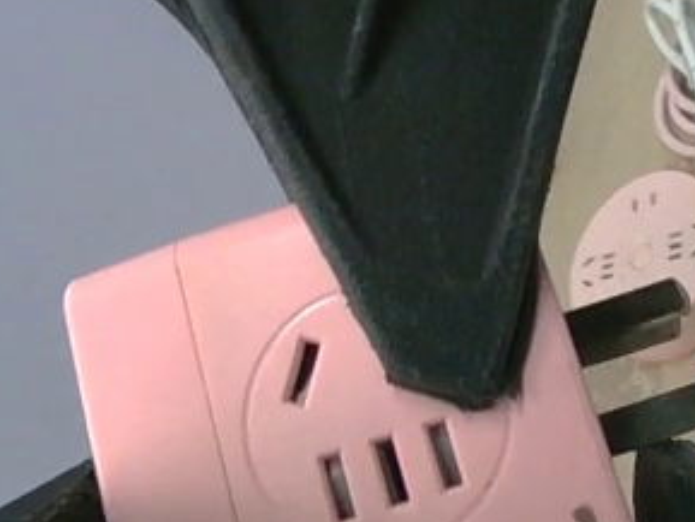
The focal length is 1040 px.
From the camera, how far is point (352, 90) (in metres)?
0.111

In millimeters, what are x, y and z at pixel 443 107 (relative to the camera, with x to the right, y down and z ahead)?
(10, -16, 110)

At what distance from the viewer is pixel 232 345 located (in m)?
0.121

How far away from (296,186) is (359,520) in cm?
3.7

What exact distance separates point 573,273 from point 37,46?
0.419m

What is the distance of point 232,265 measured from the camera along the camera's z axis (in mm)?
124

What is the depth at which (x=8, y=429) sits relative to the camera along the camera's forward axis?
697 mm

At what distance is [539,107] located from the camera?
10.9 centimetres

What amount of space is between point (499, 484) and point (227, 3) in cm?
5.8

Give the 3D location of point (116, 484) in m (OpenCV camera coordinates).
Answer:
(-0.026, 0.025, 0.120)

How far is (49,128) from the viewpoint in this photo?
2.463 ft

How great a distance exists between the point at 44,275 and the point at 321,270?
0.642 m

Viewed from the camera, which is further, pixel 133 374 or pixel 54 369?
pixel 54 369

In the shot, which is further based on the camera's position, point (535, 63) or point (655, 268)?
point (655, 268)

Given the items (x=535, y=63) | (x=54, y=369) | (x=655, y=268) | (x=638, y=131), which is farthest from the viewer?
(x=54, y=369)

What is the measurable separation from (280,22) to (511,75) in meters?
0.025

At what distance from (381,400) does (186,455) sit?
2.3 centimetres

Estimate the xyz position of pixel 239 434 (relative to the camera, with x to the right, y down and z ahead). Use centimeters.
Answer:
(-1.2, 2.0, 11.8)

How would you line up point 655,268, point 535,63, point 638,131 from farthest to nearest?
point 638,131, point 655,268, point 535,63

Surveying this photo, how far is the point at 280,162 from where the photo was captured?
111 mm

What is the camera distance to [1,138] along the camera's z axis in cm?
73.1

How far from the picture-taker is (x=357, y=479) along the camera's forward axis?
114mm

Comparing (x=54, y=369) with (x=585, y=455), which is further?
(x=54, y=369)
